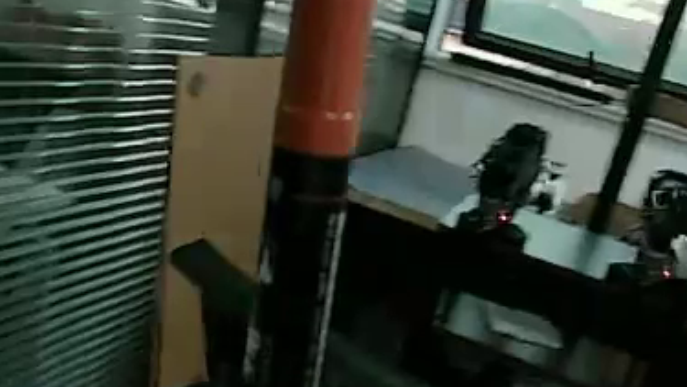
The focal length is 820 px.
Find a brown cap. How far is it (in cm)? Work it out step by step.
Position in the image: (319, 109)
Opposite edges: (290, 32), (368, 43)
Span in pixels = √((368 − 290)² + (43 − 32)²) = 79 px
Real span ≈ 1.1 cm
Distance from the camera = focal length × real span / span in pixels = 820 × 1.1 / 79 = 11.4 cm
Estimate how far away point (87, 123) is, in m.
1.059
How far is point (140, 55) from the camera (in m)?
1.108
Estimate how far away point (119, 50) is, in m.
1.075
